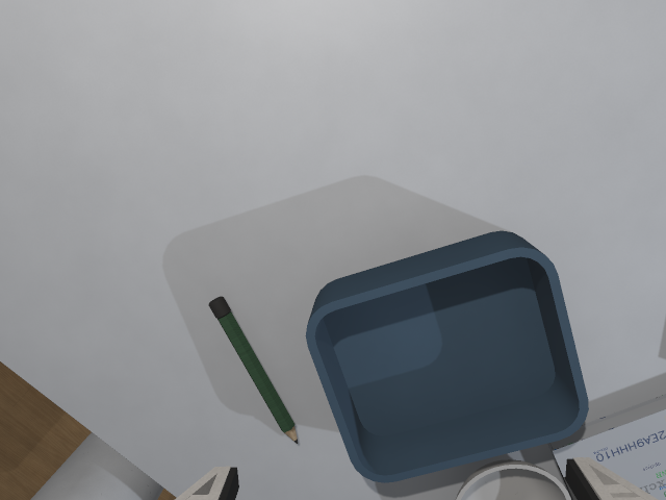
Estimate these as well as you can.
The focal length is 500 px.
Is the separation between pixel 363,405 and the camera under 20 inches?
Yes.

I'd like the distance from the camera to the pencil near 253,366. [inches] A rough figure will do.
~13 inches.

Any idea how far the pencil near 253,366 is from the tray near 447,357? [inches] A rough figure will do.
~5 inches.

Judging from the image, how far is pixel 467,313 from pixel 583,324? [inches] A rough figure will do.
~3 inches.

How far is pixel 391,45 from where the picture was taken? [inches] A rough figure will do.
~11 inches.

